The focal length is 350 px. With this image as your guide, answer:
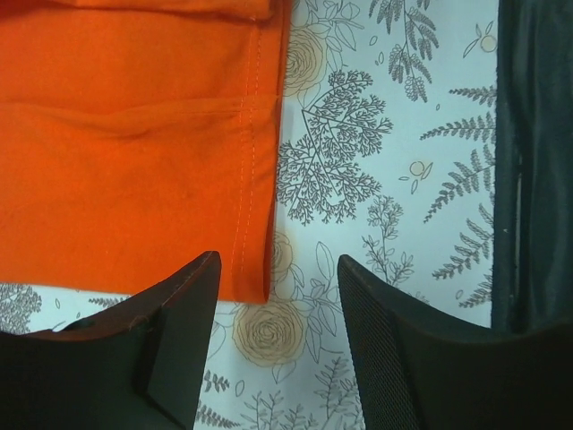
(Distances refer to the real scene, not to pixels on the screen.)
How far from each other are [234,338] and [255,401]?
36mm

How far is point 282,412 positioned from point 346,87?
7.01 inches

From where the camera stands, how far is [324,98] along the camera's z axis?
0.19 metres

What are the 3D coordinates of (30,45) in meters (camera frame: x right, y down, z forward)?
(-0.147, -0.102, 0.205)

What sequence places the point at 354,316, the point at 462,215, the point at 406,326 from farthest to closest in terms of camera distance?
1. the point at 462,215
2. the point at 354,316
3. the point at 406,326

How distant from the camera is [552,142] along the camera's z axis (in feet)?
0.57

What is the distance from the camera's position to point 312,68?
0.620ft

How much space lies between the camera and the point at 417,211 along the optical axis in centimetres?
18.2

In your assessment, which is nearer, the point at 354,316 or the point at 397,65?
the point at 354,316

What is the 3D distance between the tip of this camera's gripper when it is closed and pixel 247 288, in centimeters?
3.8

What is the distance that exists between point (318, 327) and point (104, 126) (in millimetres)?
160

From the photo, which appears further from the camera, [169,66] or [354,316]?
[169,66]

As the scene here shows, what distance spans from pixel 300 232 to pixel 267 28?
111 millimetres

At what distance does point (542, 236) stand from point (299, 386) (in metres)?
0.15

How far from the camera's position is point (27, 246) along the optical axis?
7.85 inches

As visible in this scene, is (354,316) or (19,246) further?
(19,246)

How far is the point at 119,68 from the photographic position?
199mm

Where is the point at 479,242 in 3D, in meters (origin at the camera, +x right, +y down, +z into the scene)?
(0.102, 0.012, 0.178)

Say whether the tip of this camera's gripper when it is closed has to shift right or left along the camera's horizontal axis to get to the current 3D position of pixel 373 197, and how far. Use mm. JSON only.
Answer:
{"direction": "right", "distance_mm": 51}

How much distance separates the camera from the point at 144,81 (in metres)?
0.20

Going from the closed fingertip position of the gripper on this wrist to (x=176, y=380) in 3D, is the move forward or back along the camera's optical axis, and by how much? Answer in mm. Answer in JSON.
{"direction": "back", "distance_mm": 59}

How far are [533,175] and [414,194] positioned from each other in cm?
5.9

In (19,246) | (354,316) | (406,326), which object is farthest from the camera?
(19,246)

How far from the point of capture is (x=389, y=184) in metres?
0.18

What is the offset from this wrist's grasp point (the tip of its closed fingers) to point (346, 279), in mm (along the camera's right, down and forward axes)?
(25, 4, -23)

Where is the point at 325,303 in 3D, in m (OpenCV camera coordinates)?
(0.024, 0.045, 0.187)

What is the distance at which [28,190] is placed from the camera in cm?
20.0
